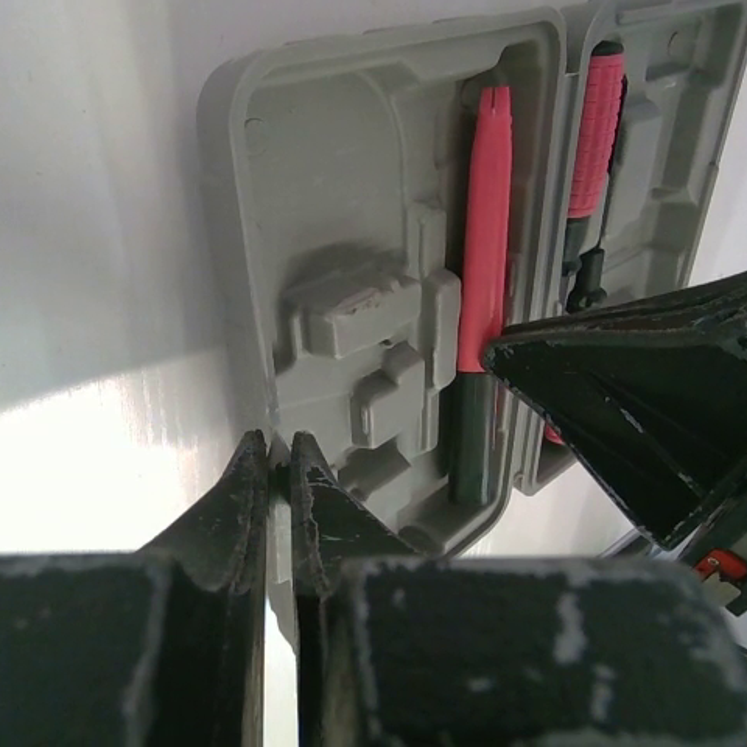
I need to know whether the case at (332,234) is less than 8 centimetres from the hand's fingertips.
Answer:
Yes.
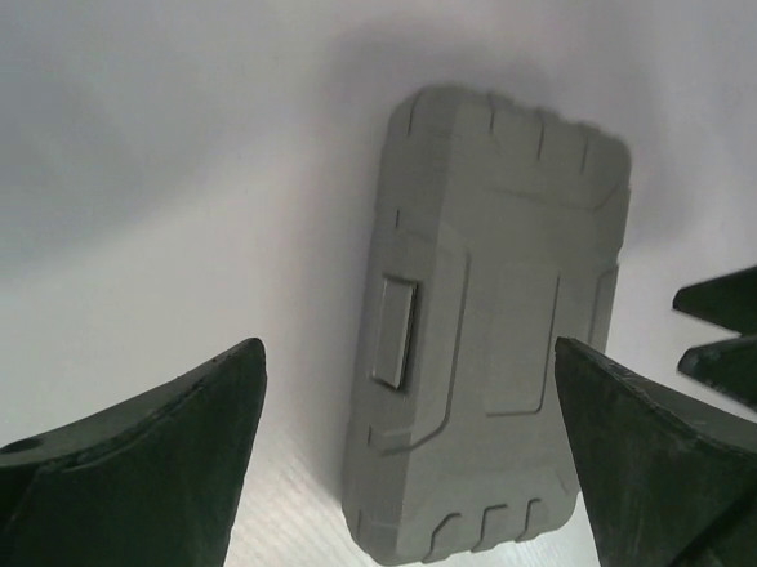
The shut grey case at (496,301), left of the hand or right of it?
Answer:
Right, I think.
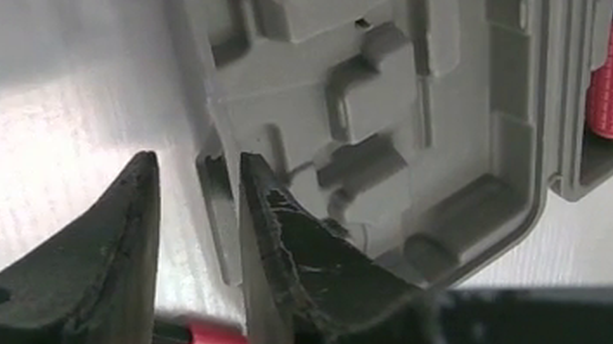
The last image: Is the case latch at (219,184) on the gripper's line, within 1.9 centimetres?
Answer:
No.
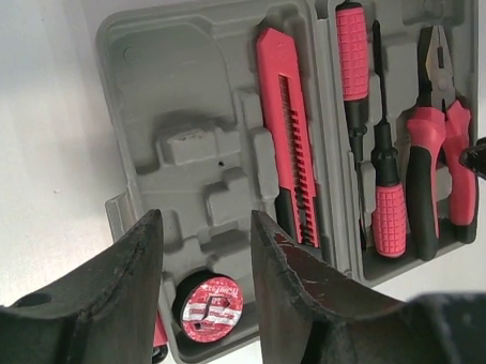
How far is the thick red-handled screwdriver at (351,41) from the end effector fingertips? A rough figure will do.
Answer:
I estimate 15 centimetres.
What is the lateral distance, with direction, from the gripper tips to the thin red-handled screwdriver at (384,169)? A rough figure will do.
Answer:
About 12 centimetres to the right, I think.
